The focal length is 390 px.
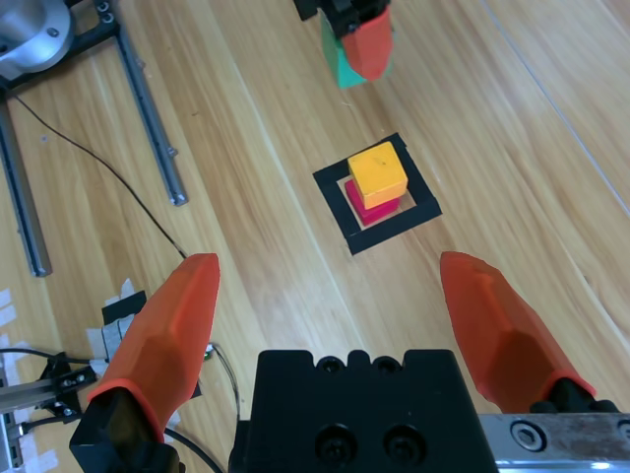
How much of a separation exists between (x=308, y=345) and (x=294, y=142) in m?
0.223

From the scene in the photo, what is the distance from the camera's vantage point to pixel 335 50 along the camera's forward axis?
0.802 ft

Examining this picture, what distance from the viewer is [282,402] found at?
7.2cm

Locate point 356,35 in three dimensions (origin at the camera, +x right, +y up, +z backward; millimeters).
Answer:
(23, 114, -210)

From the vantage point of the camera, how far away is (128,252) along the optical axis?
44.5 centimetres

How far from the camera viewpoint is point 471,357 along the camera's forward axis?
121 millimetres

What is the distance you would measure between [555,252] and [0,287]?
0.626 m

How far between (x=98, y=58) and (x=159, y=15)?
99 millimetres

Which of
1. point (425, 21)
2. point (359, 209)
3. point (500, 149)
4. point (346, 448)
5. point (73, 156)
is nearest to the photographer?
point (346, 448)

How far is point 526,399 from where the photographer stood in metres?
0.099

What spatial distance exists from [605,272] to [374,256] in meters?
0.217

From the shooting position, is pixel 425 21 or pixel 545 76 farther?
pixel 425 21

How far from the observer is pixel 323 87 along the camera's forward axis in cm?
44.5

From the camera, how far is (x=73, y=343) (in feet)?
1.429

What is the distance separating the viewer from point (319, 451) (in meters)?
0.066

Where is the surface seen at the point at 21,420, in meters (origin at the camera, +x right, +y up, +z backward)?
(-0.329, -0.196, -0.428)

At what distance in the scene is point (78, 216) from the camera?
466 millimetres

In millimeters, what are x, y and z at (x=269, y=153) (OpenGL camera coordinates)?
(-52, 104, -440)

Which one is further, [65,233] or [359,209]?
[65,233]

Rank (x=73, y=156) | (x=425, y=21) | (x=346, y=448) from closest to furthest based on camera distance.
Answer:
1. (x=346, y=448)
2. (x=425, y=21)
3. (x=73, y=156)

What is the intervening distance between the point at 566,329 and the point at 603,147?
0.186 meters

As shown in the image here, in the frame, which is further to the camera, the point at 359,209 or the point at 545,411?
the point at 359,209

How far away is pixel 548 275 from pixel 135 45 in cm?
55.9
